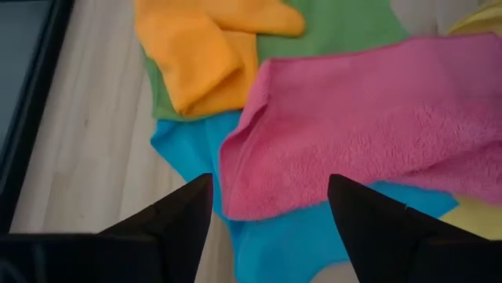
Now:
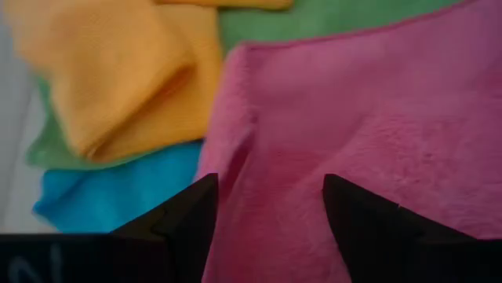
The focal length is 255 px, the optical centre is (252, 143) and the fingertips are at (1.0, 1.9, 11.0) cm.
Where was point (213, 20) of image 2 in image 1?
[254, 42]
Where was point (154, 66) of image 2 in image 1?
[221, 67]
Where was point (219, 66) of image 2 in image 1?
[255, 68]
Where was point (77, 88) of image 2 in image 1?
[181, 76]
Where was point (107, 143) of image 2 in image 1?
[192, 107]
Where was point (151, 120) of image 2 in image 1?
[217, 96]
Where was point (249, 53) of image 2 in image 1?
[273, 62]
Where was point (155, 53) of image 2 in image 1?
[222, 60]
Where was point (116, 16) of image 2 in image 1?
[201, 37]
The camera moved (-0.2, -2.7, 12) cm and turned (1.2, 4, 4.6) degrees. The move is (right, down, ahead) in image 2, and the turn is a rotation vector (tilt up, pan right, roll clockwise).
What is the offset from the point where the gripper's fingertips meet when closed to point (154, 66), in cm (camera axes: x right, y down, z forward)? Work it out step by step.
Match in image 1: (221, 67)
Lens distortion: small
Without the rotation = (221, 67) rotated by (-1.2, -4, -4.6) degrees = (197, 75)
Parallax in x = 197 - 154 = 43 px
Pixels from centre = 197 - 252 = -55 px
Depth = (focal length * move right - pixels from centre * move ahead) / parallax = (255 * (-0.2) - (-55) * 12) / 43 = (-51 - (-660)) / 43 = 609 / 43 = 14.2 cm
Right of the camera = (x - centre x) * depth / focal length = (154 - 252) * 14.2 / 255 = -5.5 cm
Down from the camera = (y - centre y) * depth / focal length = (66 - 143) * 14.2 / 255 = -4.3 cm
Offset = (right, down, depth) - fingertips = (-5.5, -4.3, 14.2) - (1.0, 1.9, 11.0) = (-6.5, -6.2, 3.2) cm
Between the fingers? no
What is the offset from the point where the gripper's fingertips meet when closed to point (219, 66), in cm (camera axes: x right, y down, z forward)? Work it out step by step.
Match in image 1: (255, 68)
Lens distortion: small, but the parallax is too slight for a reliable depth
Depth ≈ 14.9 cm
Right of the camera = (x - centre x) * depth / focal length = (219 - 252) * 14.9 / 255 = -1.9 cm
Down from the camera = (y - centre y) * depth / focal length = (66 - 143) * 14.9 / 255 = -4.5 cm
Offset = (right, down, depth) - fingertips = (-1.9, -4.5, 14.9) - (1.0, 1.9, 11.0) = (-2.9, -6.4, 3.9) cm
Between the fingers? no
